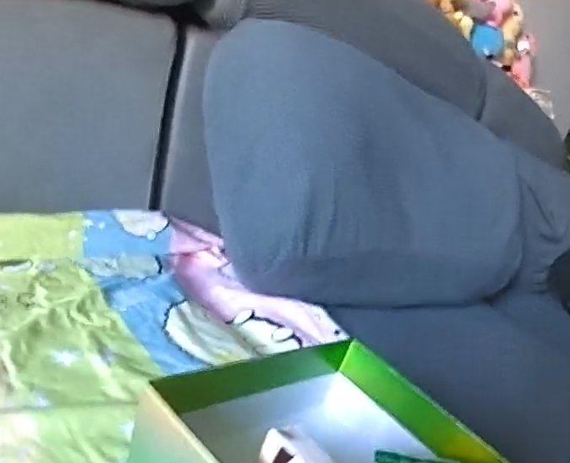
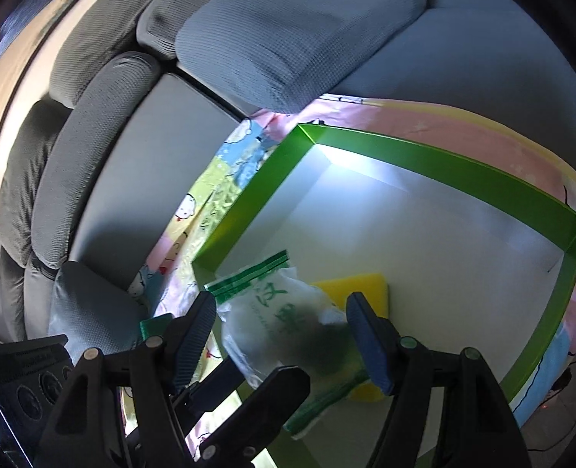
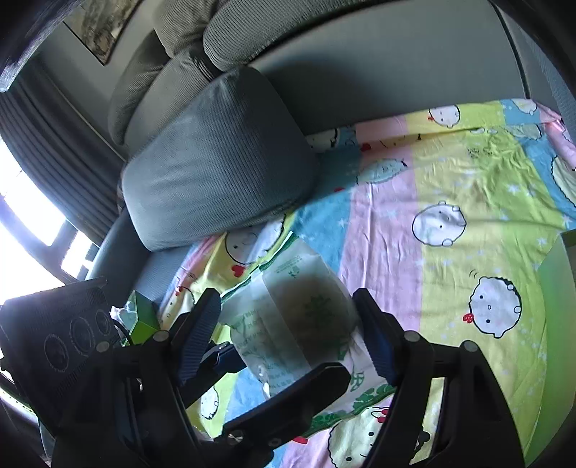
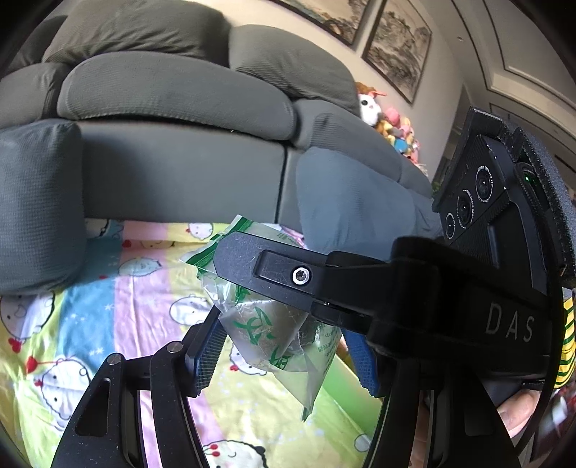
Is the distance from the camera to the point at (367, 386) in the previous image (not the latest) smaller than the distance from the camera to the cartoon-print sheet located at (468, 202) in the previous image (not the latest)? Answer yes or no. Yes.
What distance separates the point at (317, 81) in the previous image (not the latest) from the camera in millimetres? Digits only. 411
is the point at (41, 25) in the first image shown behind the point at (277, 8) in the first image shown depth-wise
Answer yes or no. No.
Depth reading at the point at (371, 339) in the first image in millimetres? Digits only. 618
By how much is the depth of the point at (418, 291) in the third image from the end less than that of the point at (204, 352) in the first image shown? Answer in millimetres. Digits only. 306
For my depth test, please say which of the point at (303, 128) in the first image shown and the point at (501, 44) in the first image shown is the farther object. point at (501, 44) in the first image shown
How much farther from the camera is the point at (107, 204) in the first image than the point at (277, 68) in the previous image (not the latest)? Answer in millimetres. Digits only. 215
